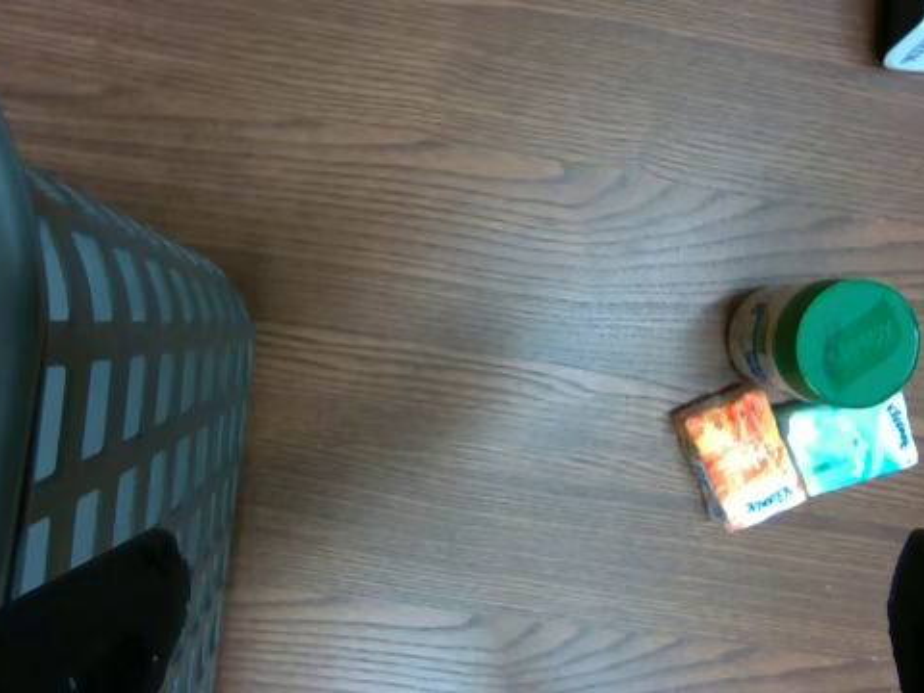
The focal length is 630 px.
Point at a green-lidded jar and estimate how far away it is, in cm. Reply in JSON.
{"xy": [824, 335], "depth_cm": 30.8}
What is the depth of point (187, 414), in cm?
24.1
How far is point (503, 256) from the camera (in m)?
0.381
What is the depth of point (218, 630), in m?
0.358
